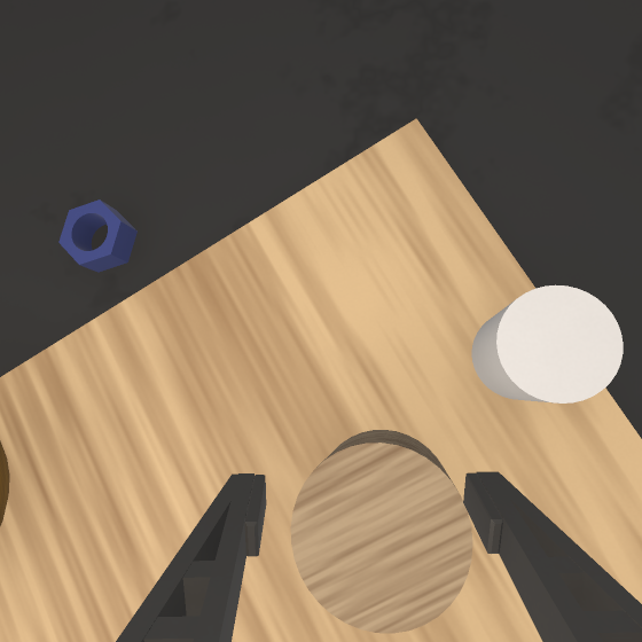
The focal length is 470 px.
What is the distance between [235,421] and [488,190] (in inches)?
4.10

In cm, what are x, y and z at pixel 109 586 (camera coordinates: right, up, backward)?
(-6.4, -8.0, -14.3)

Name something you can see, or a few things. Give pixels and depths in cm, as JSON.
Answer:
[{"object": "cylinder", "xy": [382, 533], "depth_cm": 10.0}, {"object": "nut", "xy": [85, 231], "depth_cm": 15.9}]

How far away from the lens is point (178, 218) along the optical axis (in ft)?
0.523

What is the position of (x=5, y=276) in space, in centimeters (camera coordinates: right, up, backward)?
(-11.1, 1.5, -16.7)

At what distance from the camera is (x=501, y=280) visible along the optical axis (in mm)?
138

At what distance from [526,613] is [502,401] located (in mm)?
55

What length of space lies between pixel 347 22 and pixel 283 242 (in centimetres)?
7.9

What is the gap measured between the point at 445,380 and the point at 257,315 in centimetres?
5.9

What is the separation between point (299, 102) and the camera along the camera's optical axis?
6.25 inches

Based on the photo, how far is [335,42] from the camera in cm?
16.0

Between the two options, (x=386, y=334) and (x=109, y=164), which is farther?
(x=109, y=164)

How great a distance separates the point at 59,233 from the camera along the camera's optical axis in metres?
0.166

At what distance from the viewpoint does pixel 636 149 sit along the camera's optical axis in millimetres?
140

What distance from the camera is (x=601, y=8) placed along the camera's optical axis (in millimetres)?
147

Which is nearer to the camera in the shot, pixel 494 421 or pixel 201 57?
pixel 494 421

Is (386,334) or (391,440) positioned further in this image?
(386,334)

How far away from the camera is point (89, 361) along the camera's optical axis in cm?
15.4
